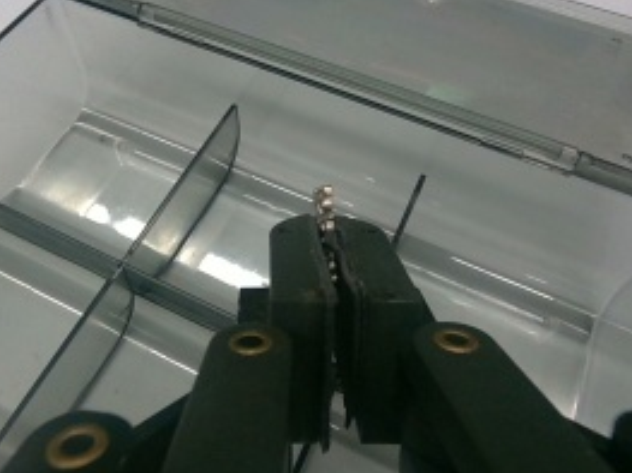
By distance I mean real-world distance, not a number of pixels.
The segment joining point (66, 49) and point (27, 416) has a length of 11.2 cm.
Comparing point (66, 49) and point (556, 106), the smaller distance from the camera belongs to point (66, 49).
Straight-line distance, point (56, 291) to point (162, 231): 3.9 cm.
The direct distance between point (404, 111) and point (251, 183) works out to 5.7 cm.
